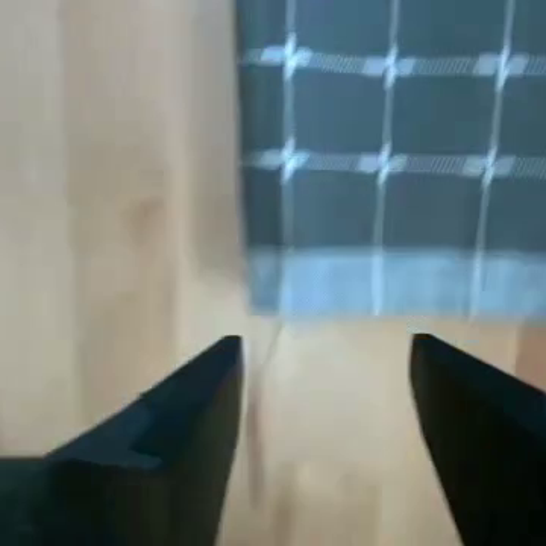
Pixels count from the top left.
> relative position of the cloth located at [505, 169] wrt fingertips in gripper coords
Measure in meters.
0.063 to the right / 0.031 up / 0.071 forward
